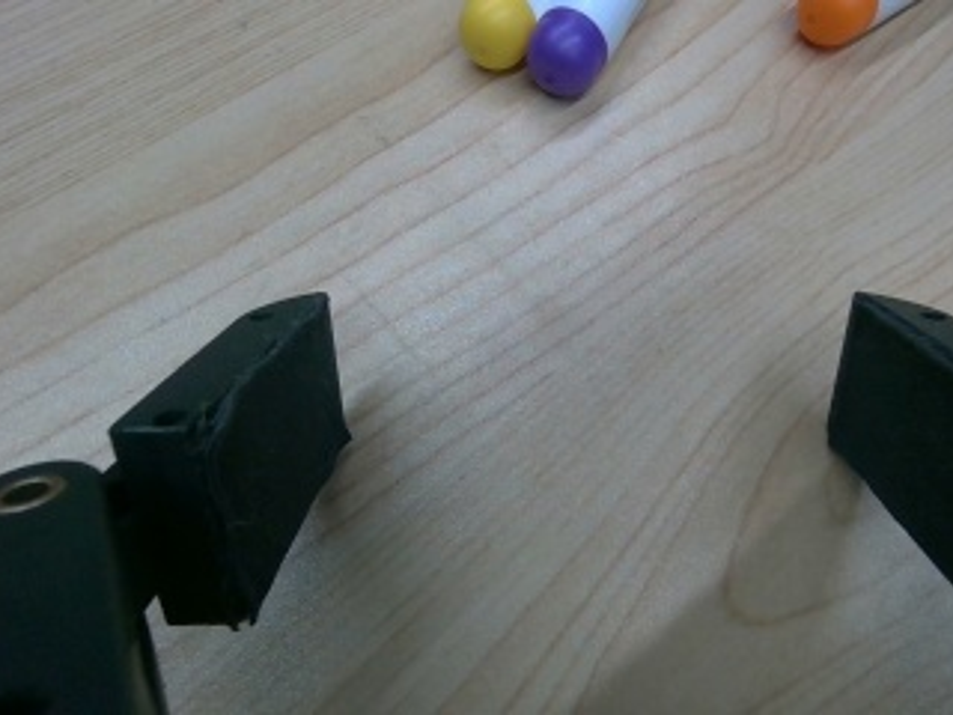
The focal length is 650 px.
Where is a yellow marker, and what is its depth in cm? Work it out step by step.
Pixel: (498, 43)
Endpoints: (463, 35), (528, 35)
Span in pixels = 528 − 463 = 65 px
Actual span ≈ 1.3 cm
Distance from the camera = focal length × actual span / span in pixels = 650 × 1.3 / 65 = 13.0 cm
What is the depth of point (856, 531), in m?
0.095
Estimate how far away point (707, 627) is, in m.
0.090
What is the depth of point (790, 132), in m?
0.126
